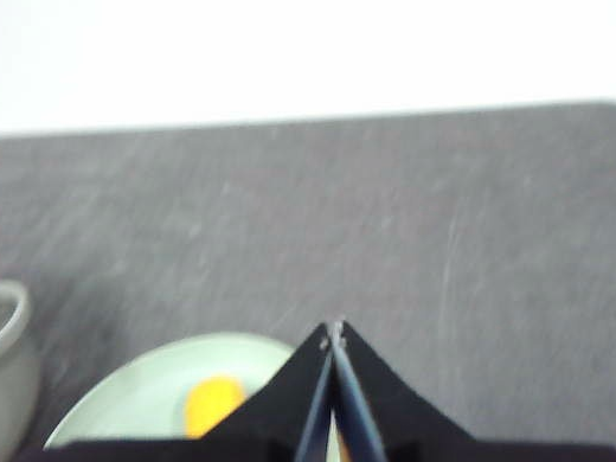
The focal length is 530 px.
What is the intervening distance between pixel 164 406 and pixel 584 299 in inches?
13.99

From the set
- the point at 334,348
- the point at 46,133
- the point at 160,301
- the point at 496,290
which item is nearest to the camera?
the point at 334,348

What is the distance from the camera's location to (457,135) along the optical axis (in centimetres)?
72.1

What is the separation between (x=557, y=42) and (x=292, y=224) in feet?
1.482

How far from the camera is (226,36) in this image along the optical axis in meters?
0.758

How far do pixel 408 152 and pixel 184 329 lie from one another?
0.378 m

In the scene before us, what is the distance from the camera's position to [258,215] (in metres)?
0.618

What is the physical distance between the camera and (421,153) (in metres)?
0.691

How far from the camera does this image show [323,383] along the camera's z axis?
0.103 metres

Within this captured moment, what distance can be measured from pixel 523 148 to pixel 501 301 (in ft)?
0.950

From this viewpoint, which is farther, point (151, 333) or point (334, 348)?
point (151, 333)

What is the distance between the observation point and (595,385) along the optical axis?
38.0 centimetres

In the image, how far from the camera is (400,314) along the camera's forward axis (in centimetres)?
46.1

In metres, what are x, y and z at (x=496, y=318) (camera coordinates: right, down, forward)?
(0.159, 0.074, 0.444)

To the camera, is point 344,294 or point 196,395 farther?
point 344,294

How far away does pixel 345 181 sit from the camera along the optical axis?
65.6 centimetres

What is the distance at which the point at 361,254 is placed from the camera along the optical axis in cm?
53.6

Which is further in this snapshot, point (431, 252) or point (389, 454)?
point (431, 252)

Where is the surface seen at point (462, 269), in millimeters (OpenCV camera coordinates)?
(146, 37, 499)

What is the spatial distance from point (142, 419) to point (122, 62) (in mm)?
572

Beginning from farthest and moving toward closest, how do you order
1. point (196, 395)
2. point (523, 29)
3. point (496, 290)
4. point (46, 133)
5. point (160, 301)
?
point (46, 133) > point (523, 29) > point (160, 301) > point (496, 290) > point (196, 395)

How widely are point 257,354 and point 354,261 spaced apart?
6.08 inches

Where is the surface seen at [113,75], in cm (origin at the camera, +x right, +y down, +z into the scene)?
(-28.8, -23.1, 81.1)
